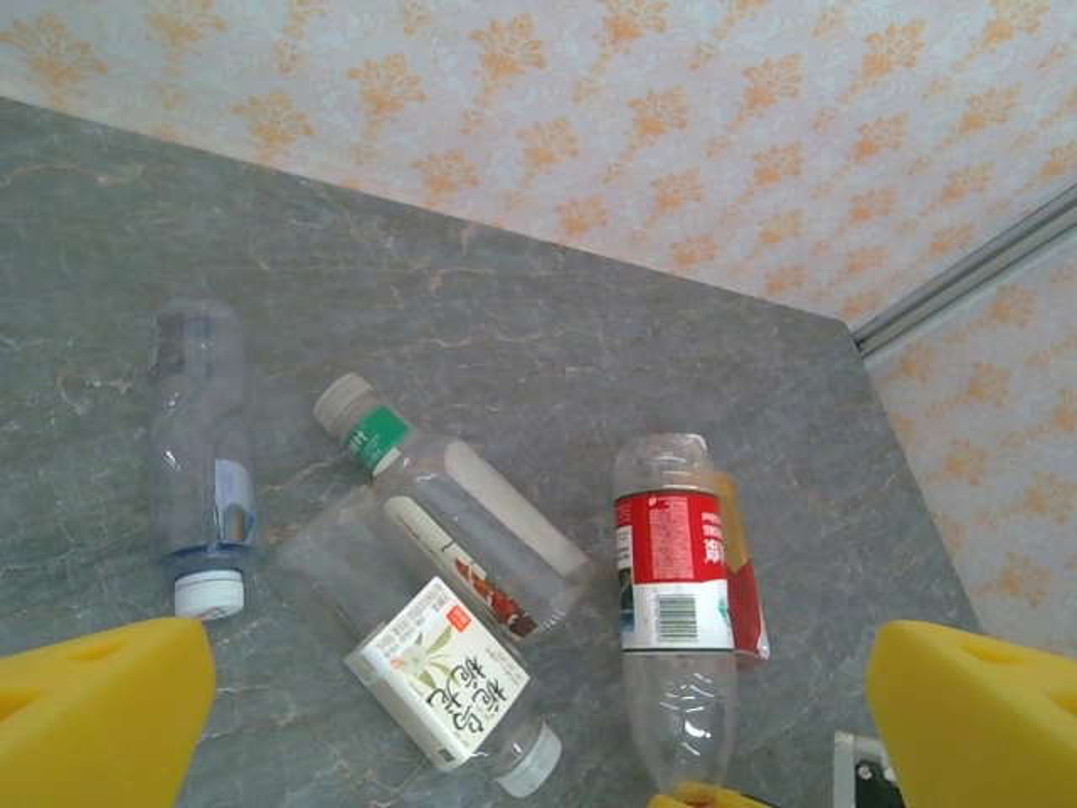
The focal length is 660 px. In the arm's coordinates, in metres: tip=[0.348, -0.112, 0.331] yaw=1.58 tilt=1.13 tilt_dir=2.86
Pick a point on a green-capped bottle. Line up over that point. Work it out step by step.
Green-capped bottle: pixel (453, 512)
Going straight down, the gripper lands at: (217, 790)
Offset right in the image ≈ 0.090 m
Offset up in the image ≈ 0.145 m
Image right, in the arm's axes = (cos(yaw), sin(yaw)) = (cos(1.58), sin(1.58)) = (-0.009, 1.000)
Image up, in the arm's axes = (-sin(yaw), cos(yaw)) = (-1.000, -0.009)
Move = offset right * image right + offset up * image up = 0.090 * (-0.009, 1.000) + 0.145 * (-1.000, -0.009) = (-0.146, 0.089) m
Goal = tip + move = (0.348, -0.112) + (-0.146, 0.089) = (0.202, -0.023) m
Distance to move = sqrt((-0.146)^2 + 0.089^2) = 0.171 m
Already lined up (within 0.02 m)? 0.171 >= 0.02, so no
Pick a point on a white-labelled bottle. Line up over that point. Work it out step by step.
White-labelled bottle: pixel (441, 675)
Going straight down, the gripper lands at: (217, 790)
Offset right in the image ≈ 0.094 m
Offset up in the image ≈ 0.054 m
Image right, in the arm's axes = (cos(yaw), sin(yaw)) = (cos(1.58), sin(1.58)) = (-0.009, 1.000)
Image up, in the arm's axes = (-sin(yaw), cos(yaw)) = (-1.000, -0.009)
Move = offset right * image right + offset up * image up = 0.094 * (-0.009, 1.000) + 0.054 * (-1.000, -0.009) = (-0.055, 0.094) m
Goal = tip + move = (0.348, -0.112) + (-0.055, 0.094) = (0.293, -0.018) m
Distance to move = sqrt((-0.055)^2 + 0.094^2) = 0.109 m
Already lined up (within 0.02 m)? 0.109 >= 0.02, so no
